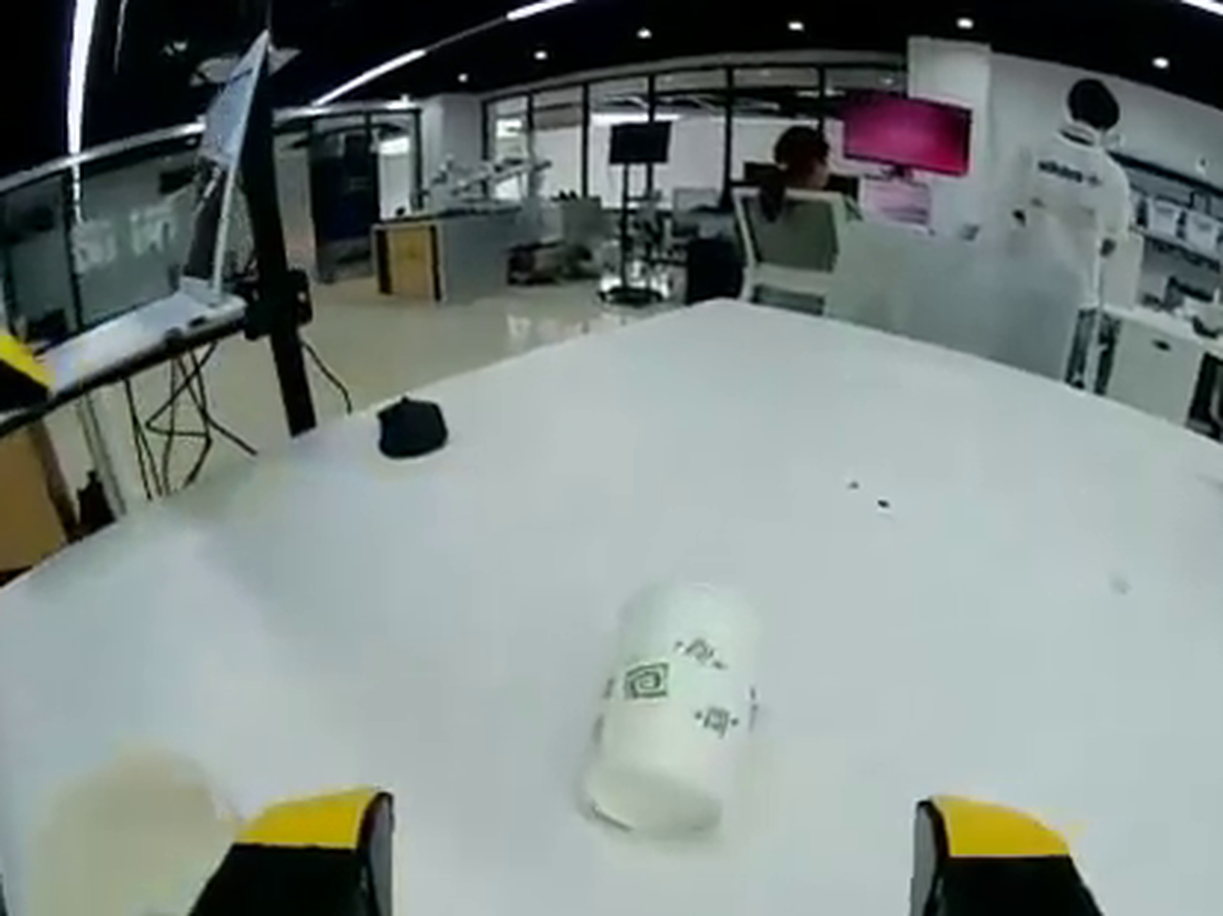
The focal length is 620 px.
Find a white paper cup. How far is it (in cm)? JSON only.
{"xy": [682, 687], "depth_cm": 21.6}
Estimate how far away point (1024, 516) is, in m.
0.448
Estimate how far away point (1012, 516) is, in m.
0.447
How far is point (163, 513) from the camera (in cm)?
43.0
